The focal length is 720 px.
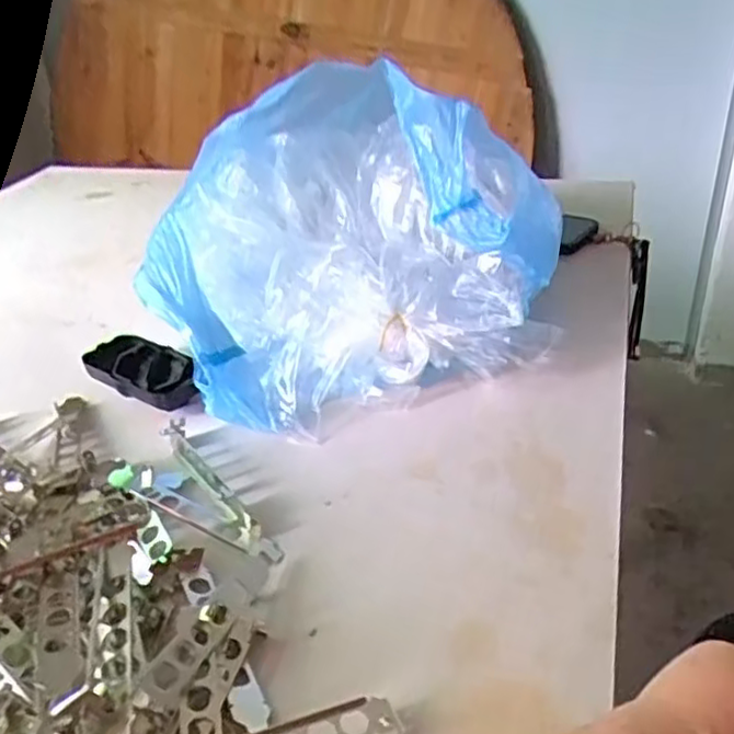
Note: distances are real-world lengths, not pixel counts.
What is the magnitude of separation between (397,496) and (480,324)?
148 millimetres

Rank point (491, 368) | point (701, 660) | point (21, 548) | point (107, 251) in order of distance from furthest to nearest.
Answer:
point (107, 251) → point (491, 368) → point (21, 548) → point (701, 660)

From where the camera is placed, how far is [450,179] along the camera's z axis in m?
0.525

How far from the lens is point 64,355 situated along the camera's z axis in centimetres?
64.6

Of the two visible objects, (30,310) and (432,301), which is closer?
(432,301)

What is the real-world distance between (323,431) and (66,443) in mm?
186

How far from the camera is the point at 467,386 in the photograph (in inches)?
21.48

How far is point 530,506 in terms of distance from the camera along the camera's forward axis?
44.7 cm

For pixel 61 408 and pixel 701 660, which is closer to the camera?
pixel 701 660

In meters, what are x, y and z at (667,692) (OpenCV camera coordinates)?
(0.111, 0.121, 0.268)

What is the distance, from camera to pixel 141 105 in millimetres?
1601

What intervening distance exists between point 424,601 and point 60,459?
0.277 metres

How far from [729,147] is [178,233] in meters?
1.278

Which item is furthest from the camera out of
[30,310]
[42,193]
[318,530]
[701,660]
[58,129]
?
[58,129]

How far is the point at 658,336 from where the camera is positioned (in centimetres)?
186.3

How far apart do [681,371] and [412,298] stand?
1283mm

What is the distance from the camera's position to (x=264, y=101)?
0.551 m

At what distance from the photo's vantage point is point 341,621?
389 mm

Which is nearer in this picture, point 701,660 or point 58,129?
point 701,660

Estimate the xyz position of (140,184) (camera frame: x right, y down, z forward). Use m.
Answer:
(-0.311, -0.251, 0.996)

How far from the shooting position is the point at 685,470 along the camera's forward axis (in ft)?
4.859

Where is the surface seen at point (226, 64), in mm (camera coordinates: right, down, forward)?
(-301, -648, 1547)

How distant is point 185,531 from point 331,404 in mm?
156
